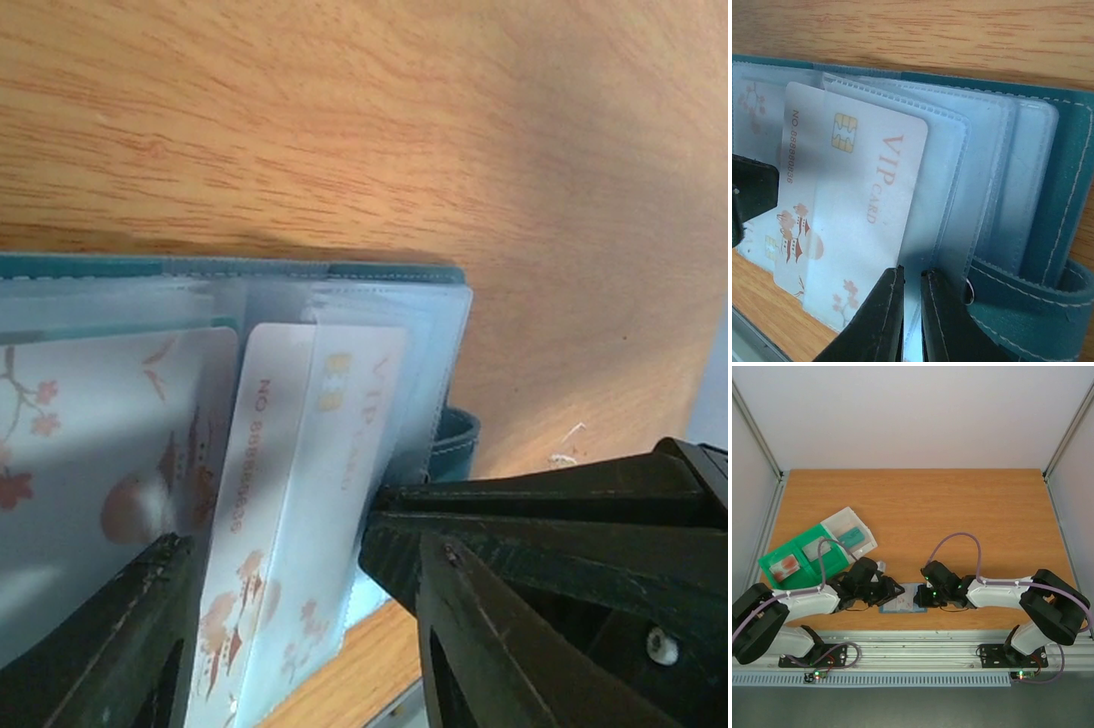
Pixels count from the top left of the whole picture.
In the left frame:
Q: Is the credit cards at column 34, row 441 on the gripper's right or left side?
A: Left.
